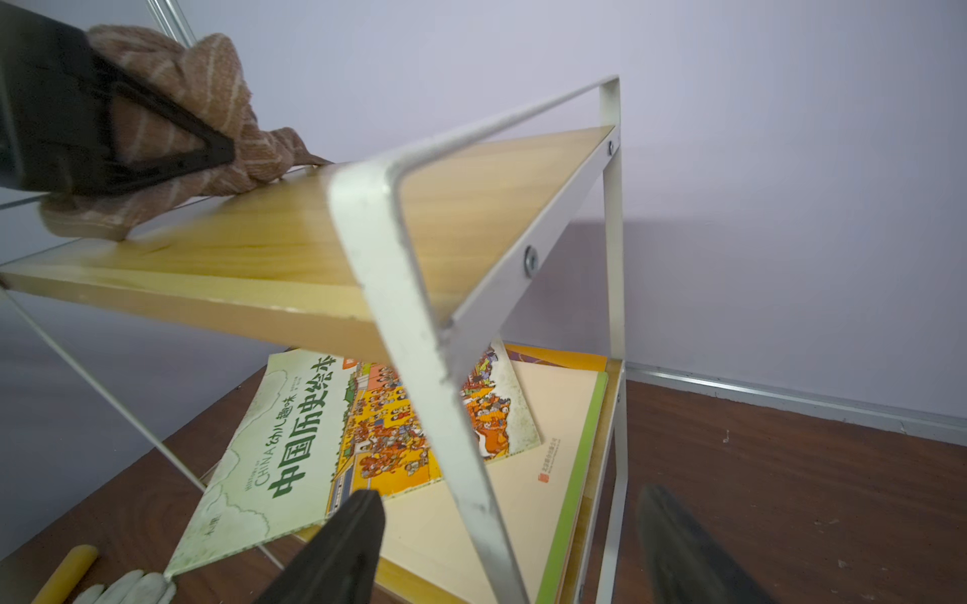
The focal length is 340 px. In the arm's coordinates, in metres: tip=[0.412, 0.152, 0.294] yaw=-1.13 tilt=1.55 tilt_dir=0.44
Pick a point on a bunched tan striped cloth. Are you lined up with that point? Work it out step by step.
Bunched tan striped cloth: pixel (210, 89)
Where the gripper would land, going straight down: (491, 494)
Error right in the picture ≈ -0.148 m
Error up in the picture ≈ 0.173 m
Picture right, in the arm's axes = (cos(yaw), sin(yaw)) = (cos(-1.13), sin(-1.13)) = (0.427, -0.904)
Picture up, in the arm's axes = (-sin(yaw), cos(yaw)) = (0.904, 0.427)
Move = error right × picture right + error up × picture up = -0.148 × (0.427, -0.904) + 0.173 × (0.904, 0.427) = (0.093, 0.208) m
New position = tip + move = (0.412, 0.152) + (0.093, 0.208) = (0.505, 0.360) m
Distance to move = √(0.093² + 0.208²) = 0.228 m
Lined up (within 0.02 m)? 0.228 ≥ 0.02, so no
